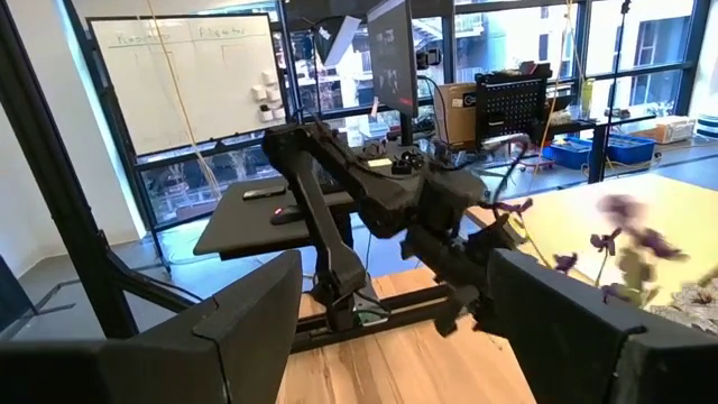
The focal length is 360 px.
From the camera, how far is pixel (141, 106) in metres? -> 2.63
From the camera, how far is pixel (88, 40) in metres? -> 2.68
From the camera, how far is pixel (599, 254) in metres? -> 0.89
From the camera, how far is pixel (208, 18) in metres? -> 2.73
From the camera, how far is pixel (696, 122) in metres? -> 4.59
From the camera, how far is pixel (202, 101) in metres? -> 2.85
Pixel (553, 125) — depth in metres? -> 2.51
